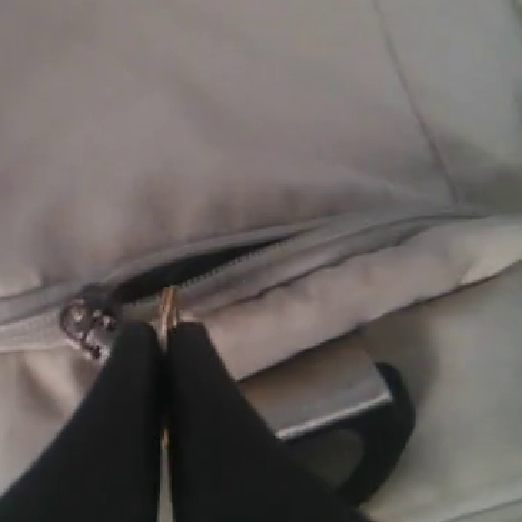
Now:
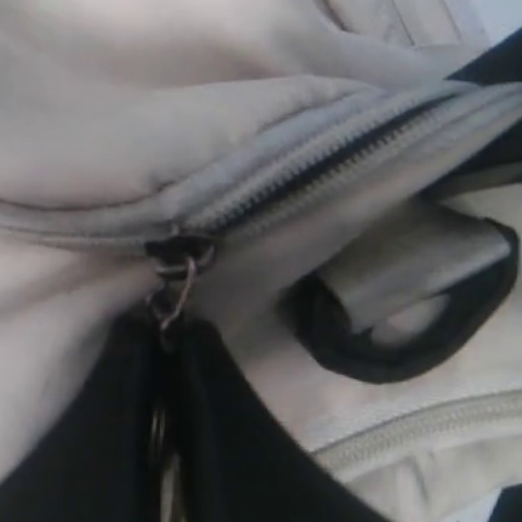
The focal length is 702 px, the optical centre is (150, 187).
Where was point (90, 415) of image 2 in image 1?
on the gripper
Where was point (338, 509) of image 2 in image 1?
on the gripper
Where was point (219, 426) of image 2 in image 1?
on the gripper
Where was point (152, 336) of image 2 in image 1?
on the gripper
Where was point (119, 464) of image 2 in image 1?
on the gripper
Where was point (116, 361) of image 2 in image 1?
on the gripper
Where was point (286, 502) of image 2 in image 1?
on the gripper
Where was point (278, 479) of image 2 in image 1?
on the gripper
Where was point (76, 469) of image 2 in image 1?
on the gripper
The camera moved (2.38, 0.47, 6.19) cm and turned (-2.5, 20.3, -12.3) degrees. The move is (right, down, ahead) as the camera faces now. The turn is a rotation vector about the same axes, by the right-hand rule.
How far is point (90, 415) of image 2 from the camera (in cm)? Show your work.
Same point in image 1: it moves with the camera, so can't triangulate
Estimated depth: about 8.6 cm
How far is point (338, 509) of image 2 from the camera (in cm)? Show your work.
Same point in image 1: it moves with the camera, so can't triangulate
Estimated depth: about 6.7 cm
